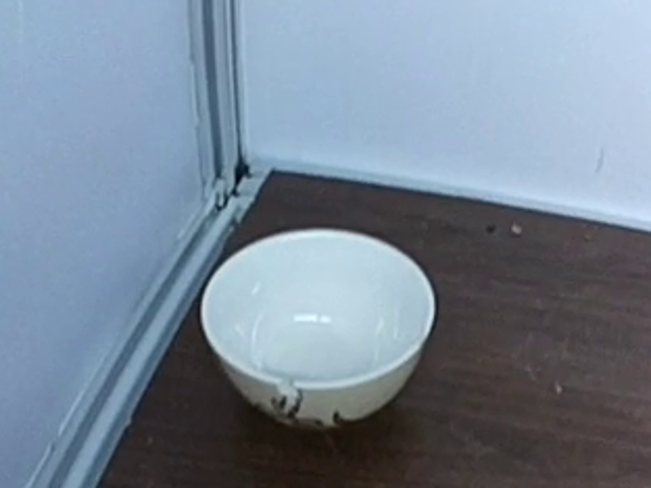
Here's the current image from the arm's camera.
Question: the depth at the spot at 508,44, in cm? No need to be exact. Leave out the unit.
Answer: 50

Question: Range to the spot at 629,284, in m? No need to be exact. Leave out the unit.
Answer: 0.46

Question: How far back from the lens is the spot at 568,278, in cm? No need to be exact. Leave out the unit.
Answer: 47

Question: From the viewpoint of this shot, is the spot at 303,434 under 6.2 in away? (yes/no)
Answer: No

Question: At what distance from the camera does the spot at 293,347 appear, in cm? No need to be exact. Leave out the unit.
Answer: 39

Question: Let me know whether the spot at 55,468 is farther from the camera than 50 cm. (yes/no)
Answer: No

